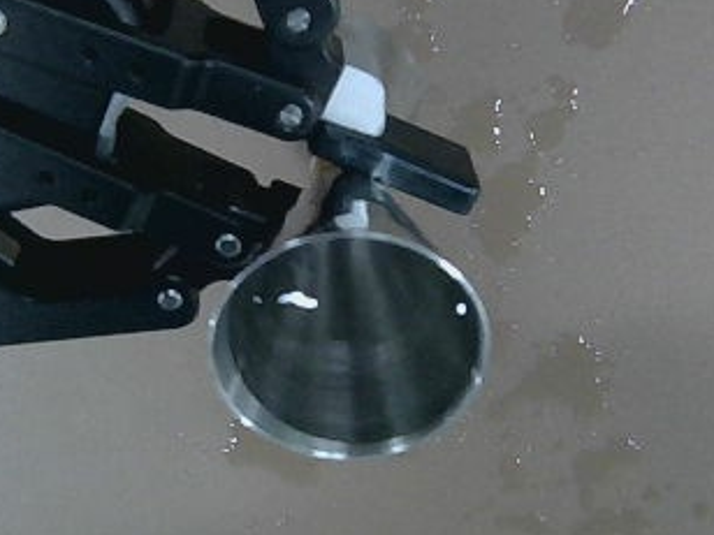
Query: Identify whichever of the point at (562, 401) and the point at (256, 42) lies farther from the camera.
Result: The point at (562, 401).
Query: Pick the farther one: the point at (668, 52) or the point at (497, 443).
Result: The point at (497, 443).
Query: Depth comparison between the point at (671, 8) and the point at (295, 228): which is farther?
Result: The point at (671, 8).
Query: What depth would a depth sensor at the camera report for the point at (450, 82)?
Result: 0.420 meters.
